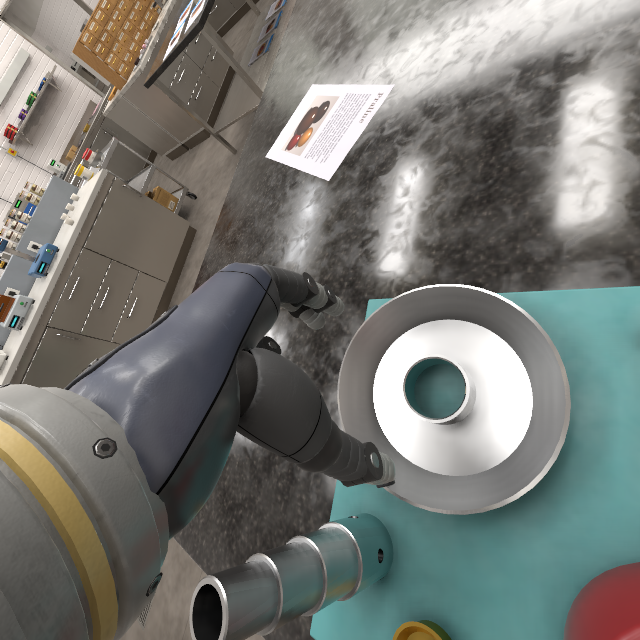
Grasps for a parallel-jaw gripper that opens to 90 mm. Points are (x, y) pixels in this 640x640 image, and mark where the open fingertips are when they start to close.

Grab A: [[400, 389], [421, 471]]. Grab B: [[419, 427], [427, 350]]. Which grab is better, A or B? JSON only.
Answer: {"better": "B", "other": "slips"}

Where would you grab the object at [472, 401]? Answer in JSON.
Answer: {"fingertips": [[422, 429], [456, 352]]}

